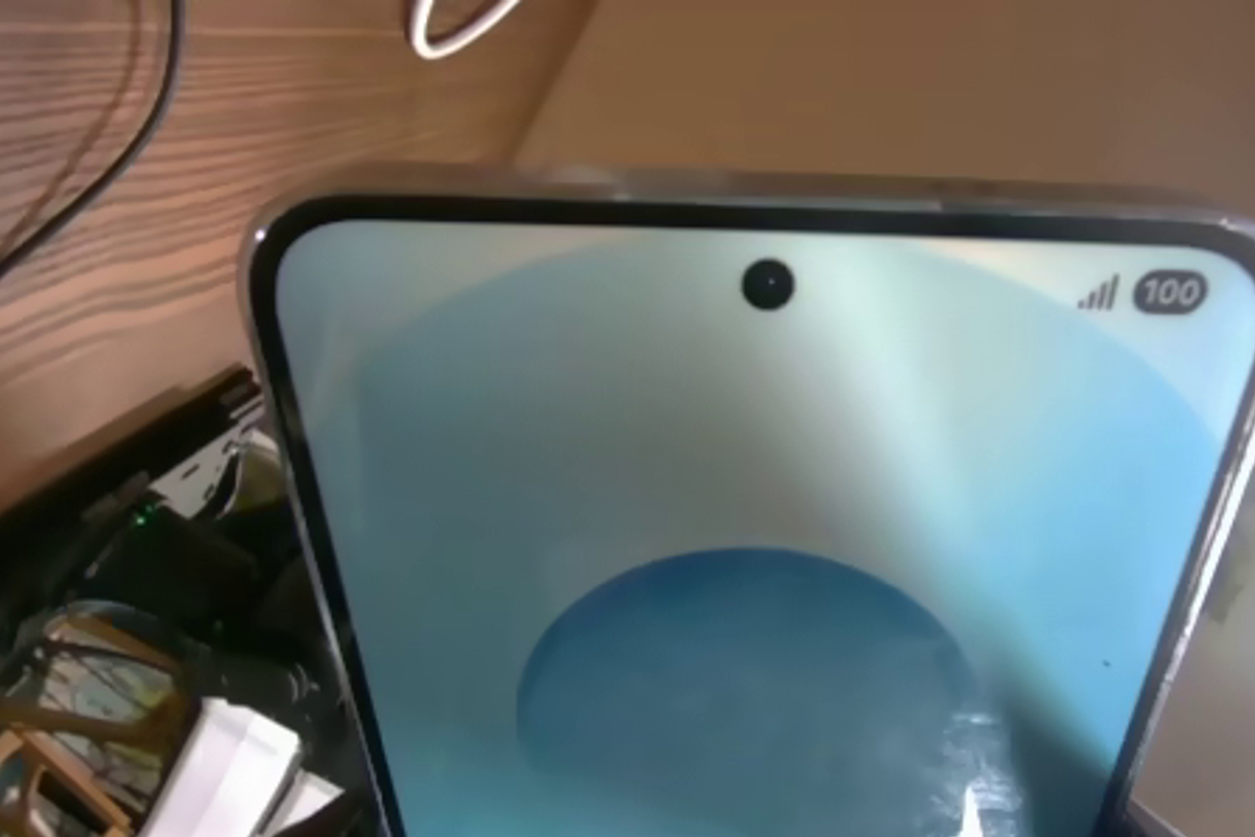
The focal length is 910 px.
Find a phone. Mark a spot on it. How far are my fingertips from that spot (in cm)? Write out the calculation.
Where the fingertips would meet: pixel (733, 830), depth ≈ 9.5 cm
Phone: pixel (770, 450), depth ≈ 6.9 cm
Ahead = object depth − fingertip depth = 6.9 − 9.5 = -2.6 cm
Right of the fingertips ≈ 0.3 cm
Down from the fingertips ≈ -3.8 cm
Total distance = √(ahead² + right² + down²) = √((-2.6)² + 0.3² + (-3.8)²) = 4.6 cm
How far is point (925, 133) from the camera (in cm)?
81.1
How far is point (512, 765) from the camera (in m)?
0.084
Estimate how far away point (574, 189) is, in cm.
6.1
